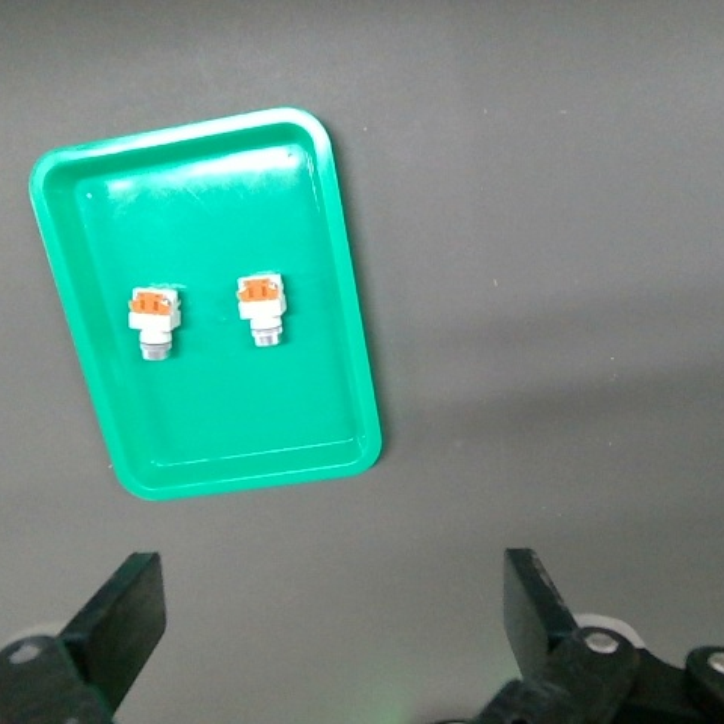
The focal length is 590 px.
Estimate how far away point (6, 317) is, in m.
0.559
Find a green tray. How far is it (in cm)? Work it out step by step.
Position in the image: (189, 210)
Opposite edges: (173, 128), (239, 489)
Span in pixels = sqrt((239 - 173)^2 + (489 - 128)^2) = 367 px
Actual span: about 33.1 cm
Distance from the camera = focal length * actual span / span in pixels = 590 * 33.1 / 367 = 53.2 cm
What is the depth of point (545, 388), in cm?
55.6
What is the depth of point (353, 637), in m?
0.646
